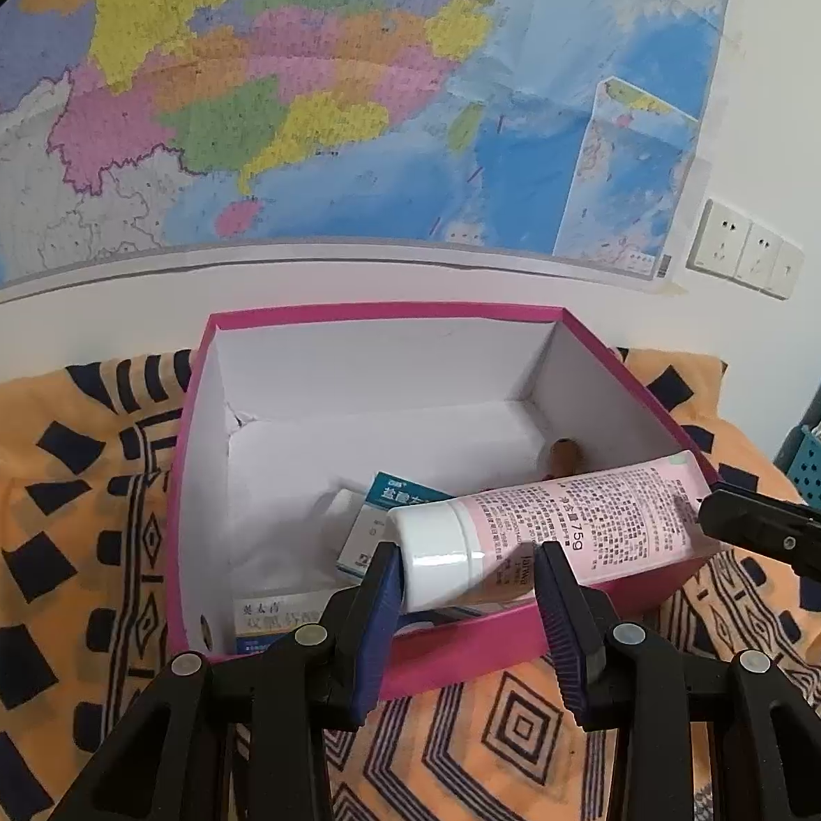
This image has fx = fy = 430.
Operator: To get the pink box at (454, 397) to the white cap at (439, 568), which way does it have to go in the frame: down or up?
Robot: down
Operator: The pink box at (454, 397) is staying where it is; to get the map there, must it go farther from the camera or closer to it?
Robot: farther
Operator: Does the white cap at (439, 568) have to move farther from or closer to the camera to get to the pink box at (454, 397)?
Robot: farther
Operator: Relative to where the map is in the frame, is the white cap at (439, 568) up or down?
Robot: down
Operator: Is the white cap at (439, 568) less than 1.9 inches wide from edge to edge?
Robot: yes
